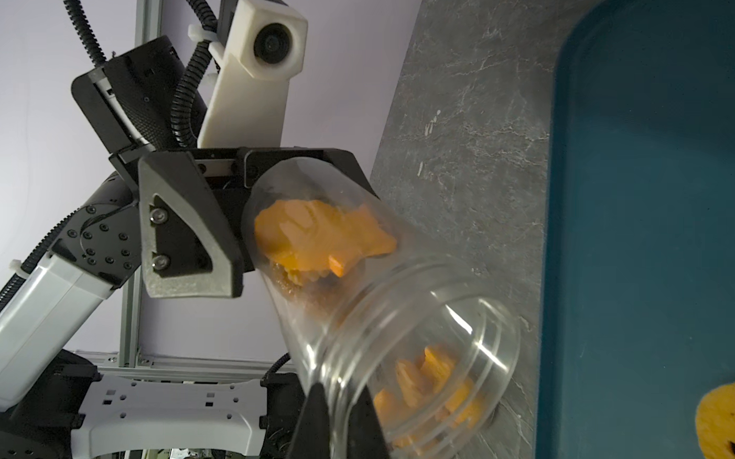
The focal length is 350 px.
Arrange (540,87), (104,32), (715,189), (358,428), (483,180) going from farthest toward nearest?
1. (104,32)
2. (483,180)
3. (540,87)
4. (715,189)
5. (358,428)

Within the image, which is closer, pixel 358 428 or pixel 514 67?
pixel 358 428

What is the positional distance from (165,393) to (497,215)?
0.385 meters

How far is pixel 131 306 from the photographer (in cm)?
61.4

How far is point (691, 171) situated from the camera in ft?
0.615

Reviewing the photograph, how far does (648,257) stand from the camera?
0.202 metres

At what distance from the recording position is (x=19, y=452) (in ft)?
0.987

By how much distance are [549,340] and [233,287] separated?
210 millimetres

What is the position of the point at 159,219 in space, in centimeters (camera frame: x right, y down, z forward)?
(-8.7, -0.4, 13.9)

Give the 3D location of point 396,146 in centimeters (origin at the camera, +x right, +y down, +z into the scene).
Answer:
(4.2, -11.8, 52.9)

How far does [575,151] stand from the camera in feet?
0.815

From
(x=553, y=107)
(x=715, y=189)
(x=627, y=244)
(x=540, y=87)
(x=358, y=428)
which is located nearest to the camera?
(x=358, y=428)

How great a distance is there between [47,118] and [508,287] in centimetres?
65.4

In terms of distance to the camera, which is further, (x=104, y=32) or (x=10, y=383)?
(x=104, y=32)

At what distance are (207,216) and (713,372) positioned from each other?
0.226 metres

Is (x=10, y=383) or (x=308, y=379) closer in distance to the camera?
(x=308, y=379)

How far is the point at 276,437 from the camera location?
0.409 metres

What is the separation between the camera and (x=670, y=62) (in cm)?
20.0

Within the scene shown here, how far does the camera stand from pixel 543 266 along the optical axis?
0.251 metres

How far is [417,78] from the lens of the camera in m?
0.490

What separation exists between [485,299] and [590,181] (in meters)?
0.175

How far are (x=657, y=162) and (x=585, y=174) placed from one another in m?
0.041

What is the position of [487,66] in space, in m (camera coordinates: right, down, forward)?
(0.116, -0.150, 0.349)
